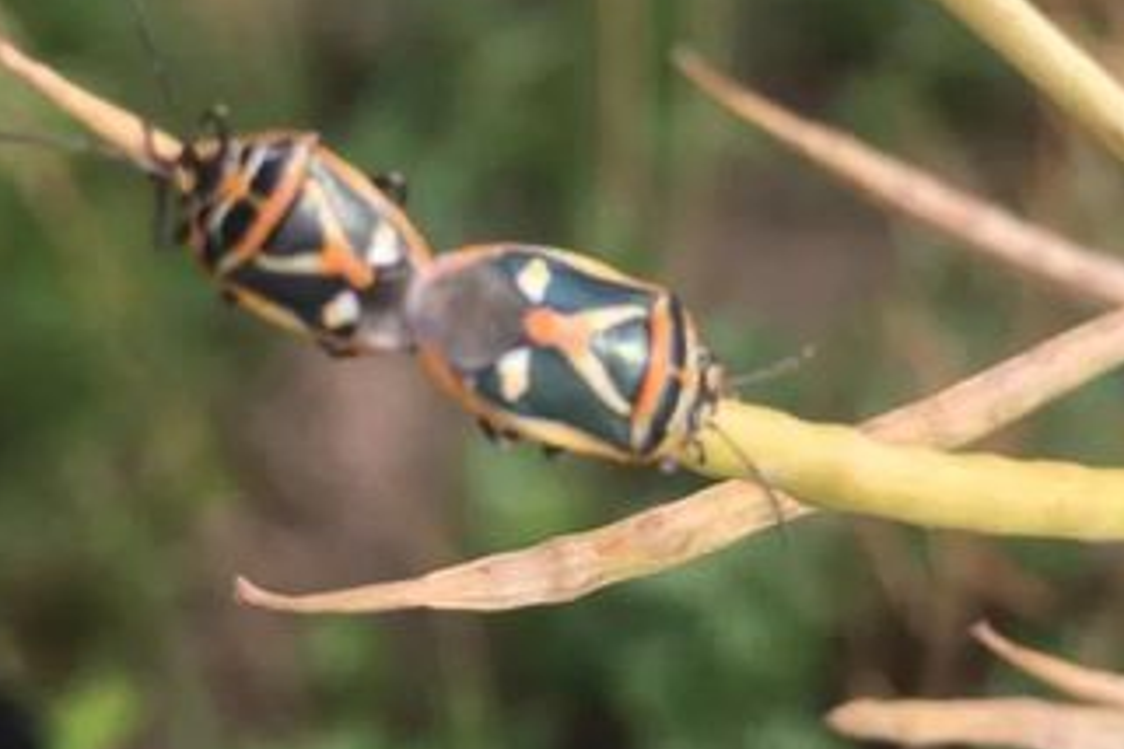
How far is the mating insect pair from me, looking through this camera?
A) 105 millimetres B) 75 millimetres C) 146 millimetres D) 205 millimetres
A
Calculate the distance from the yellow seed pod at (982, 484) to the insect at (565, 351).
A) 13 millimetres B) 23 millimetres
A
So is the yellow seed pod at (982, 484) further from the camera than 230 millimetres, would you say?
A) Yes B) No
B
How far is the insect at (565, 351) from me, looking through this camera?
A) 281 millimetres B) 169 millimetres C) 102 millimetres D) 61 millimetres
C
